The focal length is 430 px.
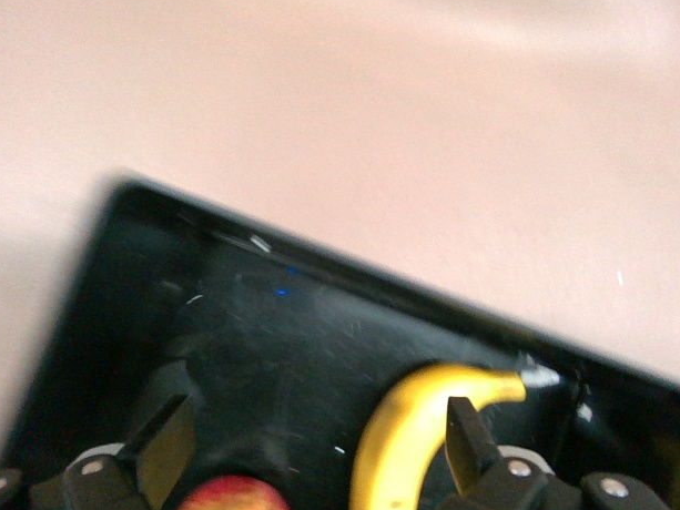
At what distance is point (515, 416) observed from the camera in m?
0.300

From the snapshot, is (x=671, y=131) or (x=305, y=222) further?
(x=671, y=131)

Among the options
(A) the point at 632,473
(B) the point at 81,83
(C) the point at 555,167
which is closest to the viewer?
(A) the point at 632,473

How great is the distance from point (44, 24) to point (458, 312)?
0.321 m

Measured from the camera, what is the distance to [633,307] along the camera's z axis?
1.028 ft

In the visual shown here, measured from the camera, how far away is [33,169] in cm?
27.8

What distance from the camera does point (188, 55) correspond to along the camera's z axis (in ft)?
0.953

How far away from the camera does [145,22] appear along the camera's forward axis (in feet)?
0.948

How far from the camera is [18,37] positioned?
281 millimetres

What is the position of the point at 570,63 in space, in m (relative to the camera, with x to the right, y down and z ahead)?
(0.172, -0.143, 0.317)

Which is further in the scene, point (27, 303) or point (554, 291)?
point (554, 291)

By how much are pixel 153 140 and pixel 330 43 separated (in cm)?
13.7

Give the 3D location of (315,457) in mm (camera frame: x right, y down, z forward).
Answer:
(-16, 135, 285)

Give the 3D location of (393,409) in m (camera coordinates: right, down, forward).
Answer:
(0.034, 0.099, 0.273)

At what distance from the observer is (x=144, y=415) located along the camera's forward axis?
0.902ft

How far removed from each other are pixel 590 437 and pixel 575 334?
7.0cm

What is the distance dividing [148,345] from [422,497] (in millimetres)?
211

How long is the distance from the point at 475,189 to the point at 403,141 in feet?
0.203

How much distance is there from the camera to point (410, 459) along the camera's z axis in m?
0.260

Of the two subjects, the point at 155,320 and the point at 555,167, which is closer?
the point at 155,320

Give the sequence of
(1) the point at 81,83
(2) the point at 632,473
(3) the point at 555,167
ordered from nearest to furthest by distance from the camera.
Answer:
1. (2) the point at 632,473
2. (1) the point at 81,83
3. (3) the point at 555,167

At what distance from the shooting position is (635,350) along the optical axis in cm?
31.2
